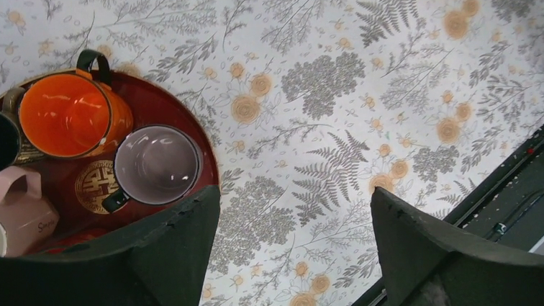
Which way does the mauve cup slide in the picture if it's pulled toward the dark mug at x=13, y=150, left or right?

Left.

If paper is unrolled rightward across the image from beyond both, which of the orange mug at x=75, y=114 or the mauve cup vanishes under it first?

The orange mug.

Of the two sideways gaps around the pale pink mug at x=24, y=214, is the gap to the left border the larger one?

No.

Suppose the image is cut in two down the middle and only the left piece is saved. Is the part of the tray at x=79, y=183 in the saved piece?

Yes.

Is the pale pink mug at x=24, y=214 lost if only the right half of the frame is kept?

Yes.

